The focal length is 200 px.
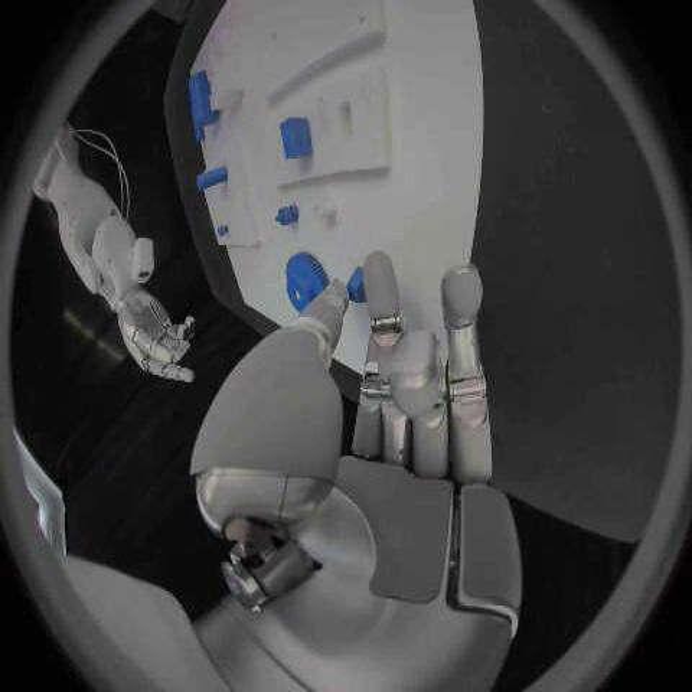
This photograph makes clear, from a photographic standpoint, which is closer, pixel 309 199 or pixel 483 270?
pixel 483 270

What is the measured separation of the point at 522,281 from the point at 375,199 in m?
0.100

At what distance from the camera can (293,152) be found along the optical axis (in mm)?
105

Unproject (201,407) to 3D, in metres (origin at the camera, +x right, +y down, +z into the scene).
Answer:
(-0.696, 0.231, 0.739)

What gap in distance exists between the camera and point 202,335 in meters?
1.137

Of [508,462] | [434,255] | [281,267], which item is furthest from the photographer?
[281,267]

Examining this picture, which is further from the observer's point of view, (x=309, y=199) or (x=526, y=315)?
(x=309, y=199)

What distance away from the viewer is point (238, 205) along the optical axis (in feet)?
0.640

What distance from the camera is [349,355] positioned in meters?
0.223

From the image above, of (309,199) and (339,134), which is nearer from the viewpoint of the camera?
(339,134)

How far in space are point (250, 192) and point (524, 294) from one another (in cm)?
26.9

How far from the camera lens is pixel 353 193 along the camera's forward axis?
0.122m

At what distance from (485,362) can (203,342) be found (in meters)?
1.443

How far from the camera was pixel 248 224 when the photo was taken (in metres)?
0.202

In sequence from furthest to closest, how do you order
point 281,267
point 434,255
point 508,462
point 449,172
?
point 281,267, point 508,462, point 434,255, point 449,172

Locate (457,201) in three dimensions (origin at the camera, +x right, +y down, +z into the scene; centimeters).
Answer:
(5.9, -6.3, 8.7)

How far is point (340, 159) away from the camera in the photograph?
106 mm

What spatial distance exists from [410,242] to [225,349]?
117.2 cm

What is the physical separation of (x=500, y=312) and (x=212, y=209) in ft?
1.275

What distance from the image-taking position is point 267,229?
0.203 m

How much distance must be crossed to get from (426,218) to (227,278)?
0.463 metres

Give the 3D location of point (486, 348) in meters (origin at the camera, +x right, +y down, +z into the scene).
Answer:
(0.096, 0.002, 0.119)

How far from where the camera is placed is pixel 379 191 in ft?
0.364
